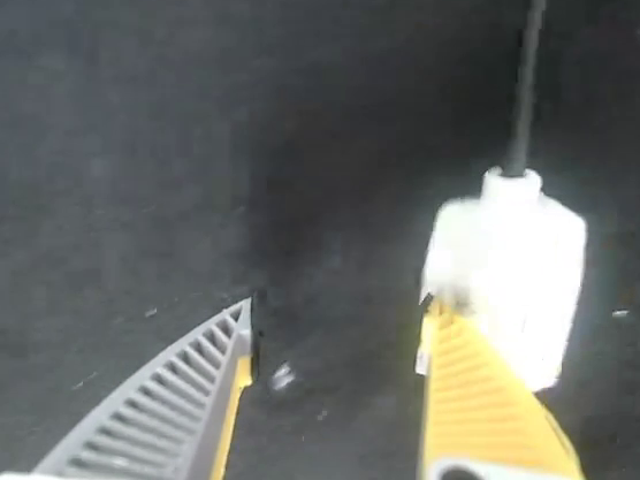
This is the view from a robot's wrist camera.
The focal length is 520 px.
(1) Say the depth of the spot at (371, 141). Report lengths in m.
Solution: ~0.116 meters
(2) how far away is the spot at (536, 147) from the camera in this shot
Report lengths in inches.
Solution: ~4.7 inches
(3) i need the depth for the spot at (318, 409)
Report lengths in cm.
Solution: ~15.9 centimeters
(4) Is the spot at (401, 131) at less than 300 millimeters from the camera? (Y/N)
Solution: Y
